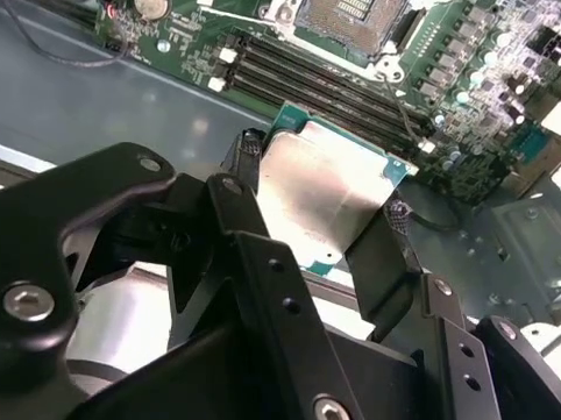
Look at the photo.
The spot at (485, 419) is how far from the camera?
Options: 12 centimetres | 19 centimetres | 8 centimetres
8 centimetres
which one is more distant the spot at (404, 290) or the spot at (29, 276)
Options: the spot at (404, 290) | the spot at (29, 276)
the spot at (404, 290)
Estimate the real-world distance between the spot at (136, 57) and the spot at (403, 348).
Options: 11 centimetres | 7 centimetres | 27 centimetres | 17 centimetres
27 centimetres
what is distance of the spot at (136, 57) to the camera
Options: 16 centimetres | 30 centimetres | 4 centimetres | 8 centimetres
30 centimetres
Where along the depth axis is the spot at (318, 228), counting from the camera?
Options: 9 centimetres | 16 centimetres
16 centimetres
